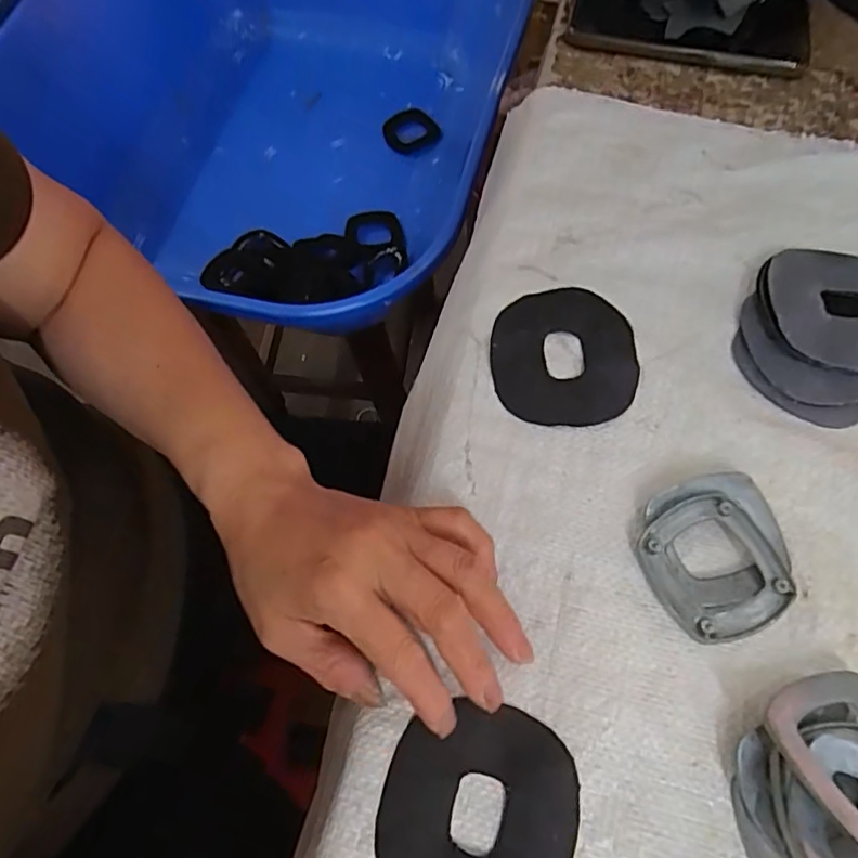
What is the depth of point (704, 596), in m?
0.282
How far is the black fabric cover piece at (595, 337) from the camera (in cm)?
33.6
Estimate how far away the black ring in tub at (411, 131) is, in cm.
74.5
